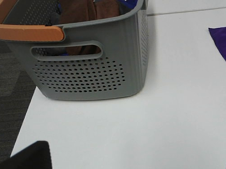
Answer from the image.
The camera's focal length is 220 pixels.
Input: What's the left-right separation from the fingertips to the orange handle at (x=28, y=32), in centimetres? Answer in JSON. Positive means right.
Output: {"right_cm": -16.8}
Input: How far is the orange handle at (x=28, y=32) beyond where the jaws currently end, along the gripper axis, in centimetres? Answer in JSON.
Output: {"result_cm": 25.9}
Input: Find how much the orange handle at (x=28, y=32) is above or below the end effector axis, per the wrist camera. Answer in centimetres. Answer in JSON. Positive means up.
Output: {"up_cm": 4.5}
